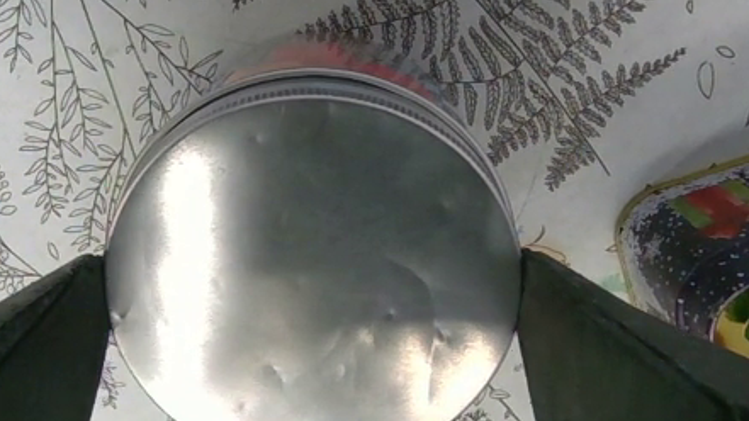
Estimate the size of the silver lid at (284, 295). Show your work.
True size ≈ 8.1 cm
Opposite edges: (161, 409), (466, 130)
Size in pixels = sqrt((466 - 161)^2 + (409 - 130)^2) = 413 px
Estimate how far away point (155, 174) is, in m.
0.13
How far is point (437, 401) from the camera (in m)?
0.14
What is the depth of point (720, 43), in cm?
18.9
